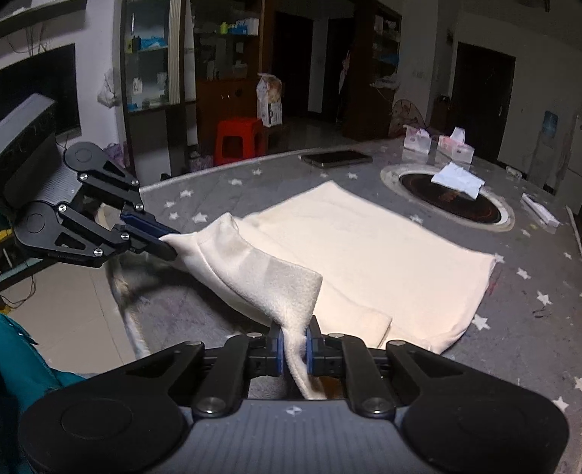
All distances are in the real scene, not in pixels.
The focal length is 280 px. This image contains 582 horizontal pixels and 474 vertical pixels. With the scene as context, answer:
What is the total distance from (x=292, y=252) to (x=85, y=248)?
202 millimetres

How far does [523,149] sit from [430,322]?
499.5 cm

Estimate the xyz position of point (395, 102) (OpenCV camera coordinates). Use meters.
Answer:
(1.611, -2.107, 3.826)

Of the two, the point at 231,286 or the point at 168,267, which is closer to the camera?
the point at 231,286

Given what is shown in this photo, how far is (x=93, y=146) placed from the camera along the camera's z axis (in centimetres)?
21.9

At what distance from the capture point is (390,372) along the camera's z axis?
0.08m

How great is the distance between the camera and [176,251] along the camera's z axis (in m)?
0.23

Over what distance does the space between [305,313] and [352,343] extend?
0.04 meters

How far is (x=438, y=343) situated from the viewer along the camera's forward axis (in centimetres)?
19.9

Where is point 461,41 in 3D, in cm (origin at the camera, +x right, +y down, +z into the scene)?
(285.7, -337.9, 327.4)

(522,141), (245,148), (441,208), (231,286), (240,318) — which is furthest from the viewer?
(522,141)

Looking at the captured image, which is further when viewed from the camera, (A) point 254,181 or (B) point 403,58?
(B) point 403,58

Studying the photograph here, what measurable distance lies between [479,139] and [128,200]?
5.12m

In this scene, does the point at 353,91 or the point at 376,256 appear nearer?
the point at 376,256

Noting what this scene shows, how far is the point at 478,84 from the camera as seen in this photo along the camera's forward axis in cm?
341.8

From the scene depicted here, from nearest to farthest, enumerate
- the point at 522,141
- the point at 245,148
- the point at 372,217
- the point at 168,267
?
the point at 168,267 < the point at 372,217 < the point at 245,148 < the point at 522,141

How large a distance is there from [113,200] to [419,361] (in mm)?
255

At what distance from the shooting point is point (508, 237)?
0.39 meters

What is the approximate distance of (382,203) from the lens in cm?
44.4

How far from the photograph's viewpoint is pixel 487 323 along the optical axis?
0.750 feet

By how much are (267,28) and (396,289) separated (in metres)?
2.71

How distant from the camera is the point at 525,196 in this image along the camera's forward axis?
22.37 inches

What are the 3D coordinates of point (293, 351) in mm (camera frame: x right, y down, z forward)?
(1, 52, 121)
